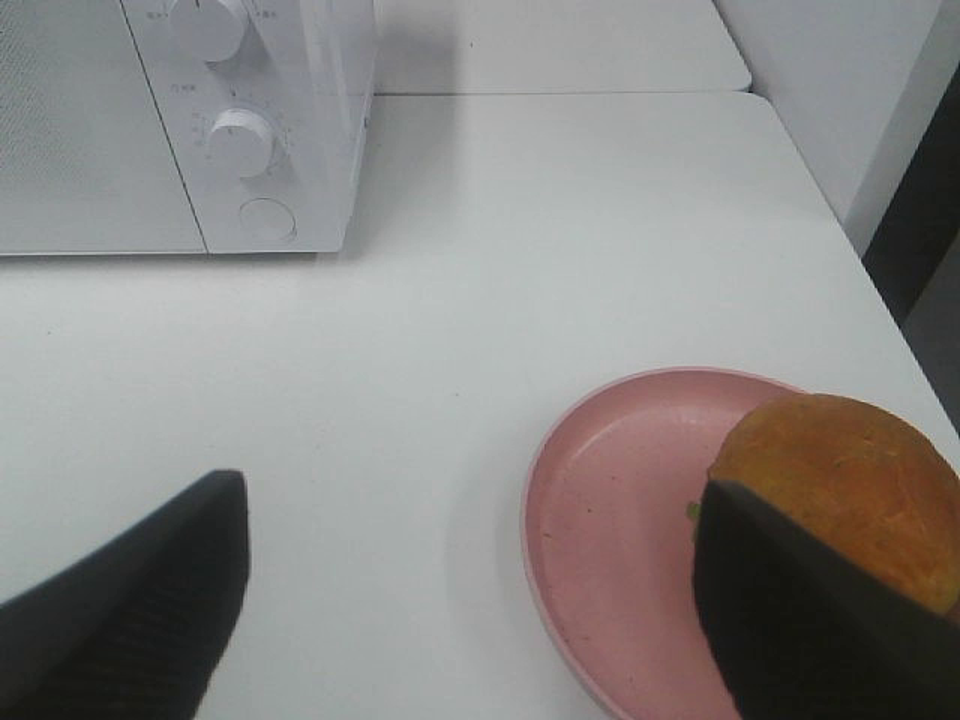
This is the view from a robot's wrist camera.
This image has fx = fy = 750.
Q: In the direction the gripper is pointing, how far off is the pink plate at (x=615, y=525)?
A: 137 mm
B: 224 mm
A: B: 224 mm
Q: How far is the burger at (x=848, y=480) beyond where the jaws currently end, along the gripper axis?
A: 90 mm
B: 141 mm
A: B: 141 mm
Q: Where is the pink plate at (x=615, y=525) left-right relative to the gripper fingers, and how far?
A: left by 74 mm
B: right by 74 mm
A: B: right by 74 mm
